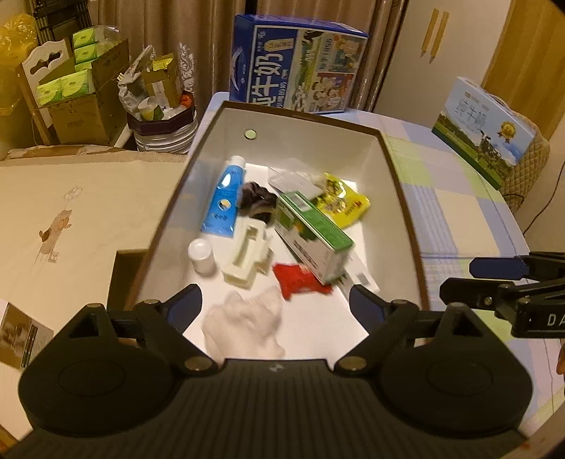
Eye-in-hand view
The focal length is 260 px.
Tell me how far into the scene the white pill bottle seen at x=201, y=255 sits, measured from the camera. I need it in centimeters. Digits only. 27.5
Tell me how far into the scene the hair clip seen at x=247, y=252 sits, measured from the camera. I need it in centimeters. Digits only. 31.1
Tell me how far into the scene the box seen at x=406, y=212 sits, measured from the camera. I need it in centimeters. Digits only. 26.6
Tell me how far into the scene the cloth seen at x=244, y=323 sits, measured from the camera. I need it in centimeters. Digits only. 22.9
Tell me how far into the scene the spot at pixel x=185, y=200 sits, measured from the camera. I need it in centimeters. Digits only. 26.4
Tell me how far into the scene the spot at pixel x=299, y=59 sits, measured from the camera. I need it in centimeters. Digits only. 44.3
